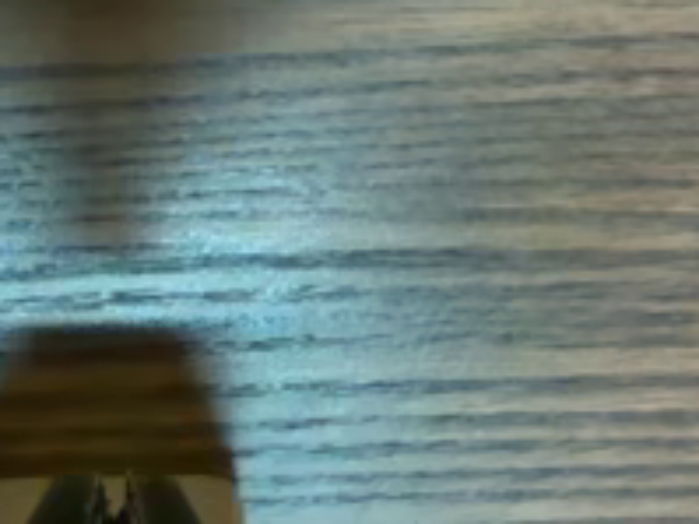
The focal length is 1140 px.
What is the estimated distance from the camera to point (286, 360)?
0.122 metres

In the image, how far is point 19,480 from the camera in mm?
124

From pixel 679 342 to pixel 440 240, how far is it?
0.030 meters

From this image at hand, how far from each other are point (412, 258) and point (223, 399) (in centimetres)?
2.5

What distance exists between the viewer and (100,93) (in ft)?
0.330

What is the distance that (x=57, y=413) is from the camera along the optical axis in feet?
0.394

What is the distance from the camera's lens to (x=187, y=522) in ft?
0.276

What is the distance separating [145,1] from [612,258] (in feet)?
0.178

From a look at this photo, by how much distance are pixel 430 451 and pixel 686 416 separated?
0.028m

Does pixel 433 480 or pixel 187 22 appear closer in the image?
pixel 187 22

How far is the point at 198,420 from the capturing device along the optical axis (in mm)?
124

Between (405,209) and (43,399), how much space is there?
42 mm

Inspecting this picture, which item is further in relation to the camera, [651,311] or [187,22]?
[651,311]

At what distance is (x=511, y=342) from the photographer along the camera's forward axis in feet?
0.412

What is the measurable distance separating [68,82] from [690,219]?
6.2 centimetres

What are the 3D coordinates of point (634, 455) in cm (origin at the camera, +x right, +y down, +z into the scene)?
(3.0, 2.1, 13.8)

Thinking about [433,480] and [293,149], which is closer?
[293,149]

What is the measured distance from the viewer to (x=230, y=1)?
0.322 ft

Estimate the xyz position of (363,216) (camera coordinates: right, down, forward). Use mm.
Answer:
(1, -5, 113)

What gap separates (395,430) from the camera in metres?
0.130

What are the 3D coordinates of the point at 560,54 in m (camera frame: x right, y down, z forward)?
(0.019, -0.019, 0.108)
